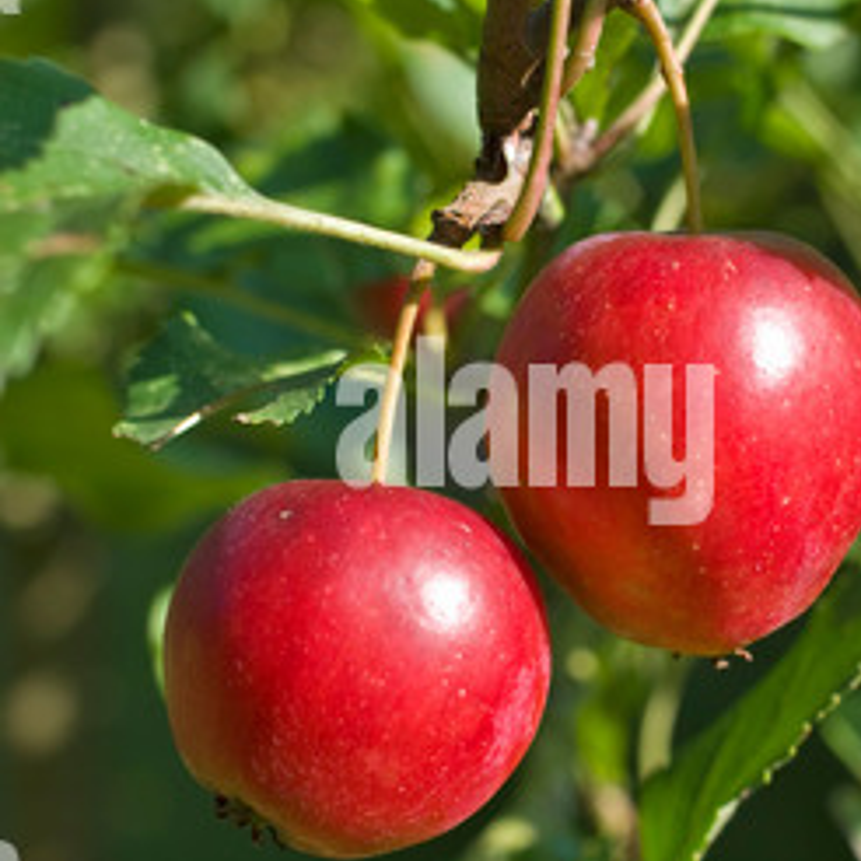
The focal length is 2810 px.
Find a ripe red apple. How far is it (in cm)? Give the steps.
Pixel: (747, 453)
Endpoints: (687, 652), (708, 236)
Apparent size = sqrt((708 - 687)^2 + (652 - 236)^2) = 417 px
True size: about 4.4 cm
Depth = focal length * true size / apparent size = 2810 * 4.4 / 417 = 29.6 cm
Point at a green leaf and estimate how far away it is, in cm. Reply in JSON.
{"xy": [778, 712], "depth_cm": 33.4}
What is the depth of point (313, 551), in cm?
29.4
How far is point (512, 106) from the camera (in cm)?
30.4
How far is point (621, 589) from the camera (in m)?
0.30
